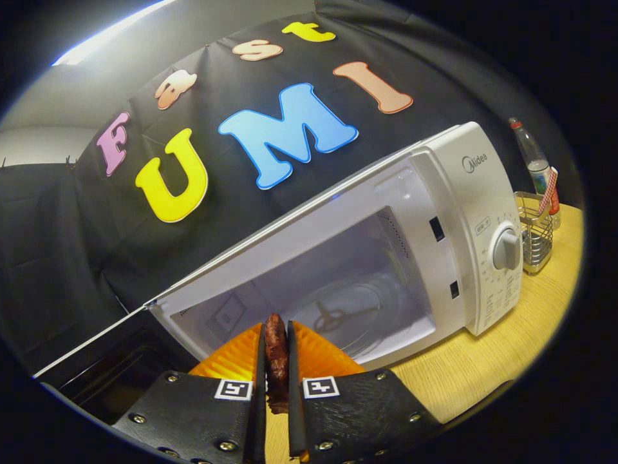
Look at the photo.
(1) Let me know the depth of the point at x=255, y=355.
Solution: 0.090 meters
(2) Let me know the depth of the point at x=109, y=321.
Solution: 0.472 meters
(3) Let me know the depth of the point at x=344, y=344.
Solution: 0.248 meters
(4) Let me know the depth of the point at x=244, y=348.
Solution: 0.095 meters
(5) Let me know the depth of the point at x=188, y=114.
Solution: 0.549 meters
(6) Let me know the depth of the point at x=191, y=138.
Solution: 0.555 meters
